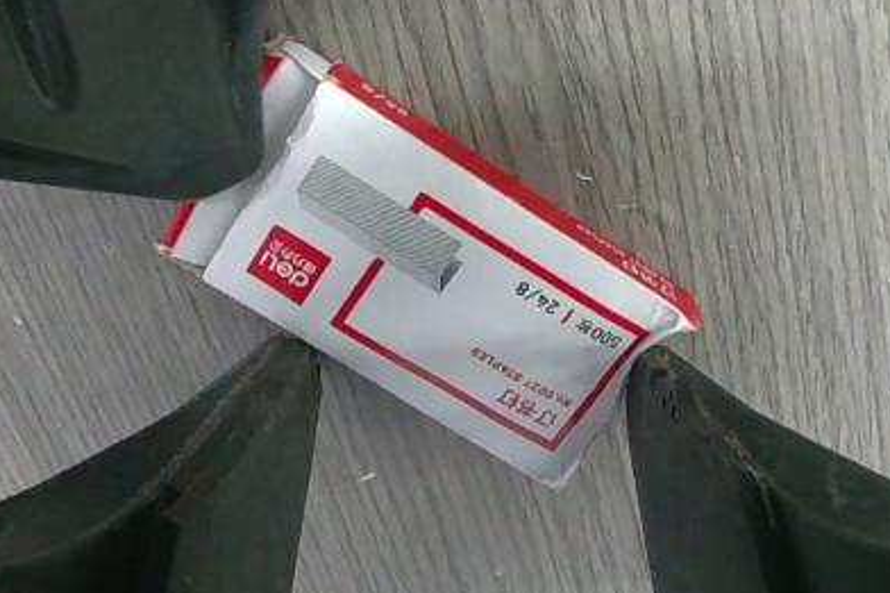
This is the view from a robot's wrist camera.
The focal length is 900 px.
Input: How far sideways must you move the gripper to be aligned with the box located at <378, 239>?
Output: For the box located at <378, 239>: 1.3 centimetres to the left.
